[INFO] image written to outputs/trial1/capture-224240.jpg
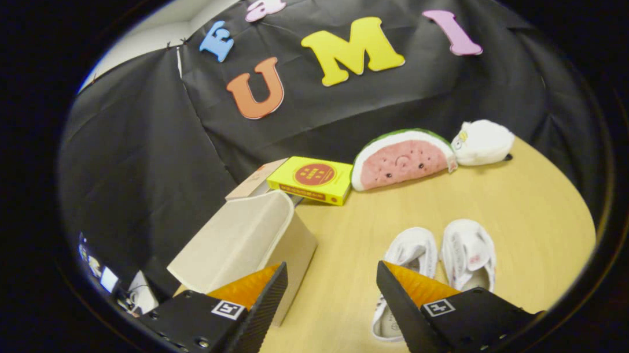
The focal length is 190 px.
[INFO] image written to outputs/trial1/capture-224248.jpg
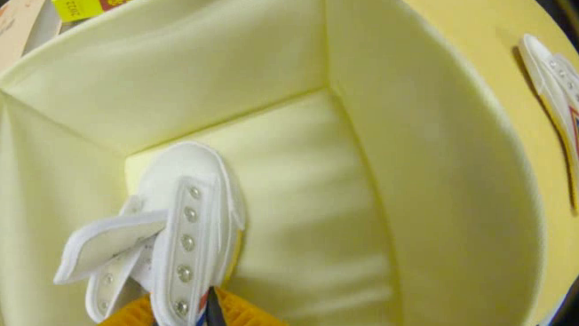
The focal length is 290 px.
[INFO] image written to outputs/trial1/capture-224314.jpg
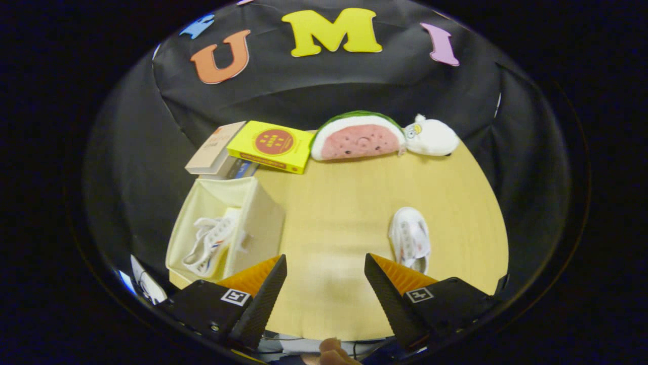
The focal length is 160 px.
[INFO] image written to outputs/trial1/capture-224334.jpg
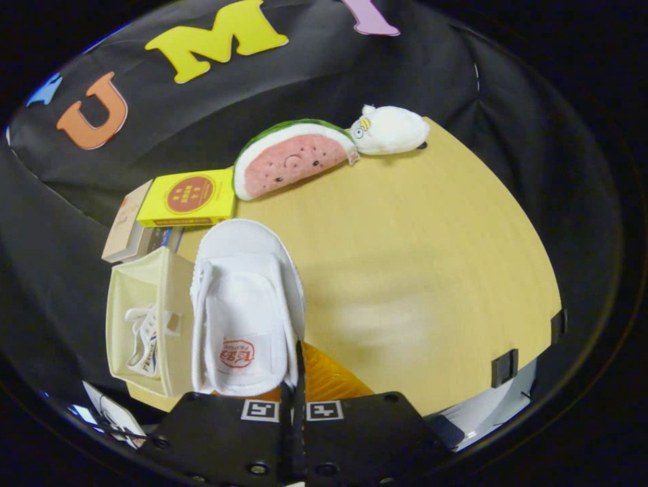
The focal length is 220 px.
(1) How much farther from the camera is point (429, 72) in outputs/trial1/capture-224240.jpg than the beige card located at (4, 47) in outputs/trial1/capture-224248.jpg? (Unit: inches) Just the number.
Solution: 13.6
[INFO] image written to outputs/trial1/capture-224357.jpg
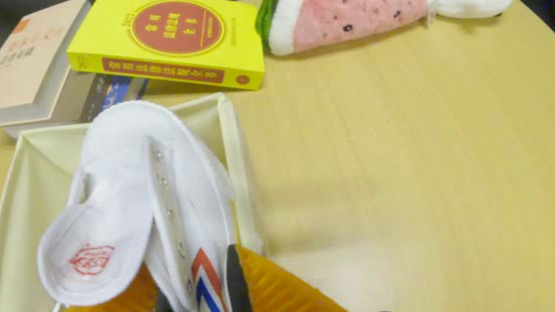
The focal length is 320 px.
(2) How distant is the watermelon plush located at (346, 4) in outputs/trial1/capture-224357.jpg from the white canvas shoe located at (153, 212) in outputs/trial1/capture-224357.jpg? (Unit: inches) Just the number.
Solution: 15.7
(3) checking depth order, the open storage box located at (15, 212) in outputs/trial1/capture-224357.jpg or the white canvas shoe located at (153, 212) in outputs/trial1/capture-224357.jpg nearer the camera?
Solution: white canvas shoe
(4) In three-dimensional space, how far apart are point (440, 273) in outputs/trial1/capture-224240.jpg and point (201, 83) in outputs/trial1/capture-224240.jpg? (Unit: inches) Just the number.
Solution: 56.5
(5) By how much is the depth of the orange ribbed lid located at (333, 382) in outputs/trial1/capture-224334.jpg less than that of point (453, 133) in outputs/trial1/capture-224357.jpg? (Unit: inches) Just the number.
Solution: 11.2
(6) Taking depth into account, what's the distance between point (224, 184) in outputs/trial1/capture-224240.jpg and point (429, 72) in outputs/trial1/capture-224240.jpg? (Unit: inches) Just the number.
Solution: 50.5
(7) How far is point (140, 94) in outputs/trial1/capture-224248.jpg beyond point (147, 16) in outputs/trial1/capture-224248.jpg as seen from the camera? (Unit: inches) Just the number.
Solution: 1.7
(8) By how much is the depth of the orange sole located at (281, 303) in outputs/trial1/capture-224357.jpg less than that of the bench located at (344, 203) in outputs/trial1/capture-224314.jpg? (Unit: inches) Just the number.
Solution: 12.6
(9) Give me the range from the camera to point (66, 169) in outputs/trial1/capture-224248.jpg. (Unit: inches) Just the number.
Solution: 5.0
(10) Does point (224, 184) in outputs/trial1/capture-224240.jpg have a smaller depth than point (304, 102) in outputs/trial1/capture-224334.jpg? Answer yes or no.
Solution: No.
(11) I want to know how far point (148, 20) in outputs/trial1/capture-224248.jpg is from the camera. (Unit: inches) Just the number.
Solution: 3.7
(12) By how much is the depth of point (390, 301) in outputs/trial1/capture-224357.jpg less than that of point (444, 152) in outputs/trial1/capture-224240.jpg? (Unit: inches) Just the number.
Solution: 5.3
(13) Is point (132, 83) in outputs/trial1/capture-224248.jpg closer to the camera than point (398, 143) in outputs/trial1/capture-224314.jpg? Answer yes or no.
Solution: Yes.
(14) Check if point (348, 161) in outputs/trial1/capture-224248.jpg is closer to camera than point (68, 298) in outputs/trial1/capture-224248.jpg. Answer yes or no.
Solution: No.
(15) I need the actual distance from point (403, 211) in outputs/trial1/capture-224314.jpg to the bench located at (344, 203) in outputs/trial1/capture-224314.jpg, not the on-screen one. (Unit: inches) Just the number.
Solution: 6.1
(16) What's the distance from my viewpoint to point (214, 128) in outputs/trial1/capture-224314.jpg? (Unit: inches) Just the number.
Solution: 27.2
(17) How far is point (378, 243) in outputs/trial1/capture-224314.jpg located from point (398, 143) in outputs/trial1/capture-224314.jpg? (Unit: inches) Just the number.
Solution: 13.5
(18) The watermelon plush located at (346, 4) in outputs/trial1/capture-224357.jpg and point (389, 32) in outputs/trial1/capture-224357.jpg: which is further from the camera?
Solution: point (389, 32) in outputs/trial1/capture-224357.jpg
